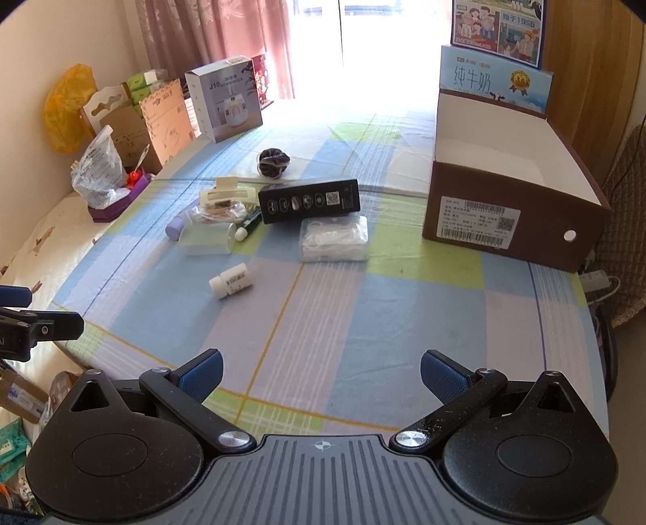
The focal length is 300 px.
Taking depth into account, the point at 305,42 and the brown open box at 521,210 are 159.8 cm apart.
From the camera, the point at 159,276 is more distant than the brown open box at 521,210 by 8.3 cm.
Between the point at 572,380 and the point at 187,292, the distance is 45.9 cm.
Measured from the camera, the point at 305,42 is 127.6 cm away.
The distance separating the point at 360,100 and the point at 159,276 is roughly 71.9 cm.
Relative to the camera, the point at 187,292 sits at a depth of 34.7 cm.
